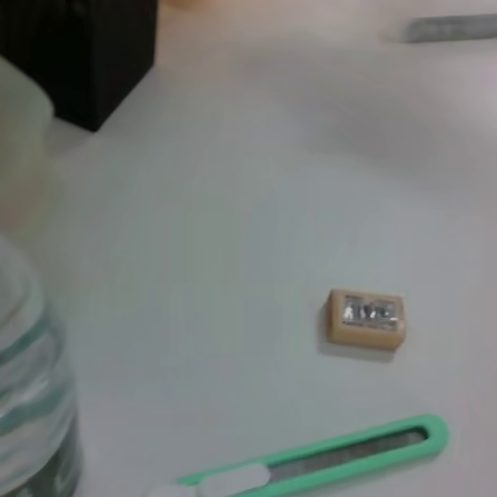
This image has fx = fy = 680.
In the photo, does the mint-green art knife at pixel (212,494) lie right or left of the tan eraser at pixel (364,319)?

left

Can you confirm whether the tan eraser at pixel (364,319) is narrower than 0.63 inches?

nope

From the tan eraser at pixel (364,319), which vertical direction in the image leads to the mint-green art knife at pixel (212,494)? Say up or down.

down

